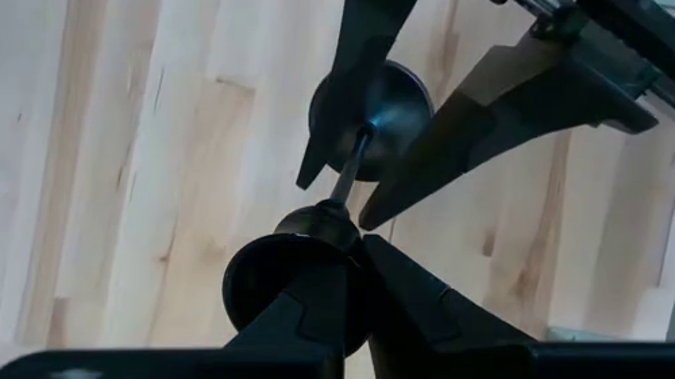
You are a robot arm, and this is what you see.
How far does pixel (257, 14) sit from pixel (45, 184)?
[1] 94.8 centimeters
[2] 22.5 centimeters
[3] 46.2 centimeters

[2] 22.5 centimeters

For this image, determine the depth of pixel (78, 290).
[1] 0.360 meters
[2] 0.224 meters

[1] 0.360 meters

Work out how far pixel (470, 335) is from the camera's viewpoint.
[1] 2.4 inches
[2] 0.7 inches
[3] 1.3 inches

[1] 2.4 inches

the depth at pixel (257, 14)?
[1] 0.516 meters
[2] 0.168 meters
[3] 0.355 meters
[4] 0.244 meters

[3] 0.355 meters

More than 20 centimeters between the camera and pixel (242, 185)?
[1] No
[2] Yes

[2] Yes

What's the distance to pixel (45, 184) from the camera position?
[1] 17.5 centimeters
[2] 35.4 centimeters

[2] 35.4 centimeters

